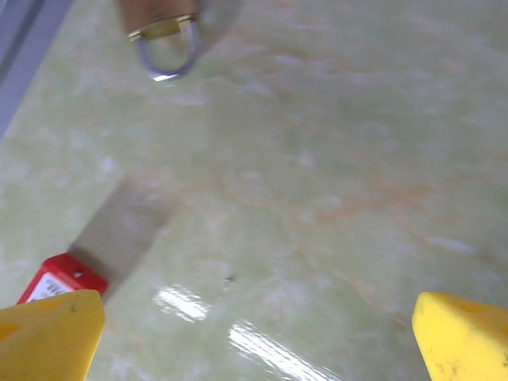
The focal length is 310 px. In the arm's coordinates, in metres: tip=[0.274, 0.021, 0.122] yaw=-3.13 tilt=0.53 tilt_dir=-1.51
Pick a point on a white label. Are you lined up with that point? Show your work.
White label: pixel (48, 287)
Going straight down, the gripper lands at: (263, 238)
Gap right in the image: about -0.133 m
Gap up in the image: about -0.030 m
Image right, in the arm's axes = (cos(yaw), sin(yaw)) = (cos(-3.13), sin(-3.13)) = (-1.000, -0.012)
Image up, in the arm's axes = (-sin(yaw), cos(yaw)) = (0.012, -1.000)
Move = gap right * image right + gap up * image up = -0.133 * (-1.000, -0.012) + (-0.030) * (0.012, -1.000) = (0.133, 0.032) m
Goal = tip + move = (0.274, 0.021) + (0.133, 0.032) = (0.407, 0.053) m
Length of the move = sqrt(0.133^2 + 0.032^2) = 0.137 m
Lined up (within 0.02 m)? 0.137 >= 0.02, so no
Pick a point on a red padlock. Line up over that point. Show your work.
Red padlock: pixel (62, 274)
Going straight down, the gripper lands at: (263, 238)
Gap right in the image: about -0.125 m
Gap up in the image: about -0.023 m
Image right, in the arm's axes = (cos(yaw), sin(yaw)) = (cos(-3.13), sin(-3.13)) = (-1.000, -0.012)
Image up, in the arm's axes = (-sin(yaw), cos(yaw)) = (0.012, -1.000)
Move = gap right * image right + gap up * image up = -0.125 * (-1.000, -0.012) + (-0.023) * (0.012, -1.000) = (0.125, 0.025) m
Goal = tip + move = (0.274, 0.021) + (0.125, 0.025) = (0.399, 0.046) m
Length of the move = sqrt(0.125^2 + 0.025^2) = 0.127 m
Lined up before moving (within 0.02 m)? 0.127 >= 0.02, so no
